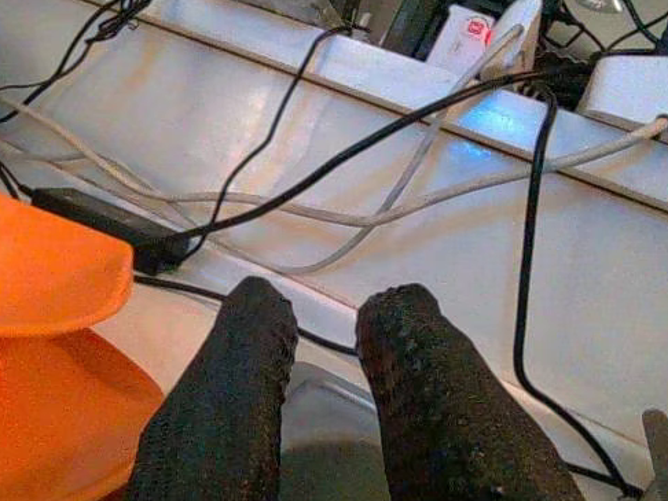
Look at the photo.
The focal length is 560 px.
The depth at the surface at [149, 391] is 259 mm.
The camera is separated from the surface at [513, 298] by 426 mm.
The segment joining the surface at [402, 364] and the surface at [139, 387] has a length of 214 mm.
